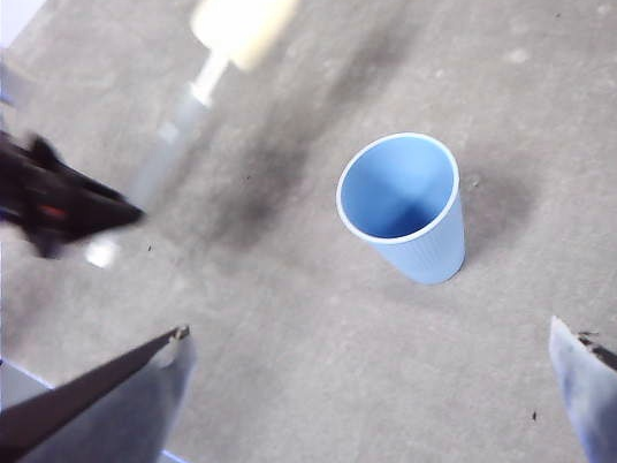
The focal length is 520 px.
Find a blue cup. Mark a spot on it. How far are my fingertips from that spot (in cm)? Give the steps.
Where the fingertips would meet: at (377, 340), depth ≈ 13.4 cm
Blue cup: at (400, 184), depth ≈ 39.3 cm
Forward = object depth - fingertip depth = 39.3 - 13.4 = 25.9 cm
Right of the fingertips ≈ 1.7 cm
Down from the fingertips ≈ -6.8 cm
Distance = √(forward² + right² + down²) = √(25.9² + 1.7² + (-6.8)²) = 26.8 cm
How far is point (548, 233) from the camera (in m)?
0.40
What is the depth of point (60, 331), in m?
0.50
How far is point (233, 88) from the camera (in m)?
0.58
